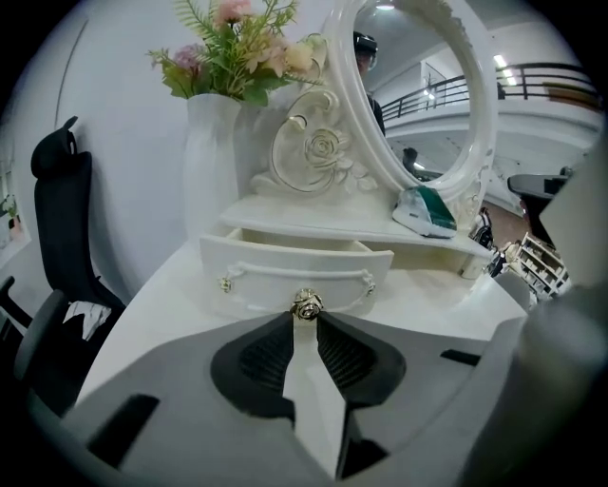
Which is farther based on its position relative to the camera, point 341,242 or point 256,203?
point 256,203

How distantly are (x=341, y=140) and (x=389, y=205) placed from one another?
17.0cm

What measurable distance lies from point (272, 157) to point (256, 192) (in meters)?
0.074

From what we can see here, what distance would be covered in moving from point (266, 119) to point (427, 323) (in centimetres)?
44.4

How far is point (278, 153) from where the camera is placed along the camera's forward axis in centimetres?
22.5

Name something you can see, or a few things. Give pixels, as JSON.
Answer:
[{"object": "gold rose knob", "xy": [306, 305]}]

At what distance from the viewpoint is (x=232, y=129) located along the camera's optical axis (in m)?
0.153

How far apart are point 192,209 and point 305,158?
0.198 m

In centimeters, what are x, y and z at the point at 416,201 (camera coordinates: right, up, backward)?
(20.1, 7.5, -21.3)

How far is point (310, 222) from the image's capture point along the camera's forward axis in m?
0.177

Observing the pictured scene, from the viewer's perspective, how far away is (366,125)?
20.1cm

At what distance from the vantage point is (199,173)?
0.509ft

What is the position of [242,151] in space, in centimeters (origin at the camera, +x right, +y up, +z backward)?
(-10.9, 16.3, -22.0)

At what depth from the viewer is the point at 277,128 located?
8.57 inches

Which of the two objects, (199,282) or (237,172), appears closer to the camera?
(199,282)

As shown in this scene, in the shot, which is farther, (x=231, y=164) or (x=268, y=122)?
(x=268, y=122)

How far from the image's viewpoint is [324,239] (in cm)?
17.7

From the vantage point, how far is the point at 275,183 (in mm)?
253
